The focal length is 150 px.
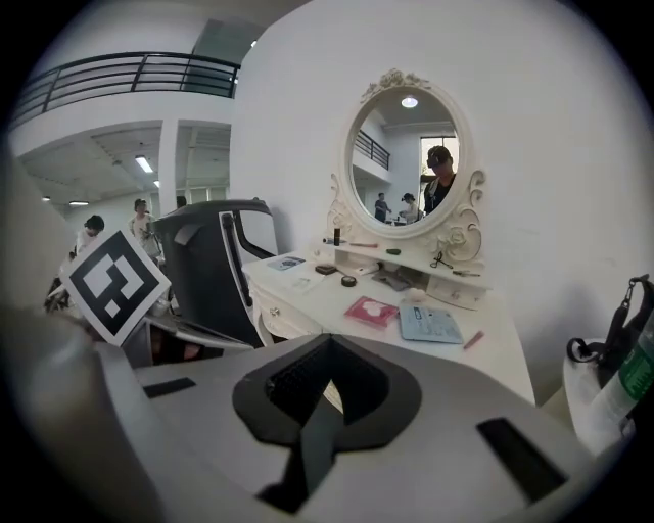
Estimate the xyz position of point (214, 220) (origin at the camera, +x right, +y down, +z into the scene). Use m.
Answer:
(-0.572, -0.205, 0.639)

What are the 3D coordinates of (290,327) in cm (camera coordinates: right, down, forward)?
(-13.8, 22.4, 49.6)

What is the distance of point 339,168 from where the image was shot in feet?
2.148

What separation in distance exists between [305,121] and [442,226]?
3.070ft

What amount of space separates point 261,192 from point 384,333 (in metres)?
1.414

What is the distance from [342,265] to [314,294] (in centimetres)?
24.6

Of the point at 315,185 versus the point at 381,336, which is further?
the point at 315,185

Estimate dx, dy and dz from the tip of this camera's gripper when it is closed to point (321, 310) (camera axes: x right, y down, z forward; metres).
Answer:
(-0.018, 0.070, 0.280)

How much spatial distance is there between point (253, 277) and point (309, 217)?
0.490 m

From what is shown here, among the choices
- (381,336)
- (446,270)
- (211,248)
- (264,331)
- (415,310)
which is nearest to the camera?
(381,336)

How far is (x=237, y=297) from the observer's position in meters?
0.811

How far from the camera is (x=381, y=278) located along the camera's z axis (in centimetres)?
53.9

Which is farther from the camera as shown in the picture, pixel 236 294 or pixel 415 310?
pixel 236 294

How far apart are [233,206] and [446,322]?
3.255 ft

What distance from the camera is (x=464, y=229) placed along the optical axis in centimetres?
40.4

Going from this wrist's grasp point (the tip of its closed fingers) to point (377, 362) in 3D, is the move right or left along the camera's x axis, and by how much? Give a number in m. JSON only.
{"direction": "right", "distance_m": 0.031}

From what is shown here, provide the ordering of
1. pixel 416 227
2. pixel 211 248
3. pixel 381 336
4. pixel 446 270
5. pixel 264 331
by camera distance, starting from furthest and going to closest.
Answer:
pixel 264 331
pixel 211 248
pixel 416 227
pixel 446 270
pixel 381 336

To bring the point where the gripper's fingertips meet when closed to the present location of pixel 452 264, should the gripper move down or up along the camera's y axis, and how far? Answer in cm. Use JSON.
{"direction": "up", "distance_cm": 4.6}

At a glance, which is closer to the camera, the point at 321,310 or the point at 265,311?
the point at 321,310

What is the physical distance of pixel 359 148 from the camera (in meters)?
0.606

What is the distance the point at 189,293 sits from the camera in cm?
62.6

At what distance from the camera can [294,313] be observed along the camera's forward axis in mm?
445

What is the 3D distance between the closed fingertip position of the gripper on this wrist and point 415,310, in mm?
330

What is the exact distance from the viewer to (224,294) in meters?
0.754

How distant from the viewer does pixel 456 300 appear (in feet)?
1.211

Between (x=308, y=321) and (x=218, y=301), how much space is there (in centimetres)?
65.1

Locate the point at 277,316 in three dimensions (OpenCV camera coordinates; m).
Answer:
(-0.192, 0.194, 0.520)
